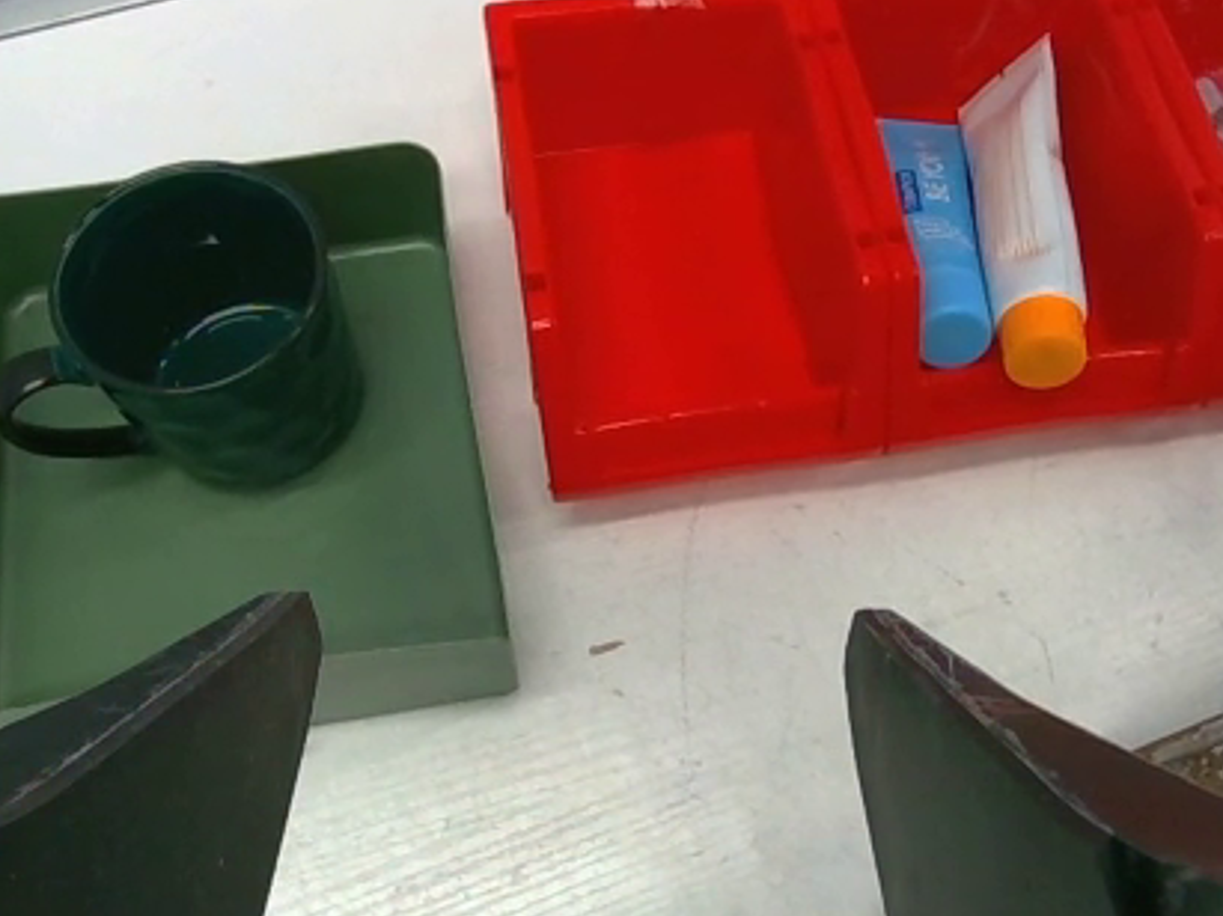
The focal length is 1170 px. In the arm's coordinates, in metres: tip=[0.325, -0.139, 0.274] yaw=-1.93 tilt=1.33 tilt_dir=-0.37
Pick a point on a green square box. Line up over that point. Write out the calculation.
Green square box: at (58, 572)
Spot straight below the gripper: (582, 885)
Gap right in the picture: about -0.192 m
Gap up in the picture: about 0.103 m
Picture right, in the arm's axes = (cos(yaw), sin(yaw)) = (cos(-1.93), sin(-1.93)) = (-0.352, -0.936)
Picture up, in the arm's axes = (-sin(yaw), cos(yaw)) = (0.936, -0.352)
Move = gap right * picture right + gap up * picture up = -0.192 * (-0.352, -0.936) + 0.103 * (0.936, -0.352) = (0.164, 0.143) m
Goal = tip + move = (0.325, -0.139) + (0.164, 0.143) = (0.489, 0.004) m
Distance to move = sqrt(0.164^2 + 0.143^2) = 0.218 m
Lined up before the move (within 0.02 m)? 0.218 >= 0.02, so no
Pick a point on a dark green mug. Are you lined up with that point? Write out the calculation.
Dark green mug: at (194, 304)
Spot straight below the gripper: (582, 885)
Gap right in the picture: about -0.151 m
Gap up in the picture: about 0.203 m
Picture right, in the arm's axes = (cos(yaw), sin(yaw)) = (cos(-1.93), sin(-1.93)) = (-0.352, -0.936)
Picture up, in the arm's axes = (-sin(yaw), cos(yaw)) = (0.936, -0.352)
Move = gap right * picture right + gap up * picture up = -0.151 * (-0.352, -0.936) + 0.203 * (0.936, -0.352) = (0.243, 0.070) m
Goal = tip + move = (0.325, -0.139) + (0.243, 0.070) = (0.568, -0.069) m
Distance to move = sqrt(0.243^2 + 0.070^2) = 0.253 m
Lined up (within 0.02 m)? 0.253 >= 0.02, so no
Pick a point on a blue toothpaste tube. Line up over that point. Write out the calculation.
Blue toothpaste tube: at (923, 153)
Spot straight below the gripper: (582, 885)
Gap right in the picture: about 0.130 m
Gap up in the picture: about 0.277 m
Picture right, in the arm's axes = (cos(yaw), sin(yaw)) = (cos(-1.93), sin(-1.93)) = (-0.352, -0.936)
Picture up, in the arm's axes = (-sin(yaw), cos(yaw)) = (0.936, -0.352)
Move = gap right * picture right + gap up * picture up = 0.130 * (-0.352, -0.936) + 0.277 * (0.936, -0.352) = (0.214, -0.219) m
Goal = tip + move = (0.325, -0.139) + (0.214, -0.219) = (0.539, -0.358) m
Distance to move = sqrt(0.214^2 + (-0.219)^2) = 0.306 m
Lined up before the move (within 0.02 m)? 0.306 >= 0.02, so no
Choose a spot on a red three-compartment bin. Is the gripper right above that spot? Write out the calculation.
Red three-compartment bin: at (718, 266)
Spot straight below the gripper: (582, 885)
Gap right in the picture: about 0.049 m
Gap up in the picture: about 0.237 m
Picture right, in the arm's axes = (cos(yaw), sin(yaw)) = (cos(-1.93), sin(-1.93)) = (-0.352, -0.936)
Picture up, in the arm's axes = (-sin(yaw), cos(yaw)) = (0.936, -0.352)
Move = gap right * picture right + gap up * picture up = 0.049 * (-0.352, -0.936) + 0.237 * (0.936, -0.352) = (0.205, -0.129) m
Goal = tip + move = (0.325, -0.139) + (0.205, -0.129) = (0.530, -0.268) m
Distance to move = sqrt(0.205^2 + (-0.129)^2) = 0.242 m
Lined up (within 0.02 m)? 0.242 >= 0.02, so no
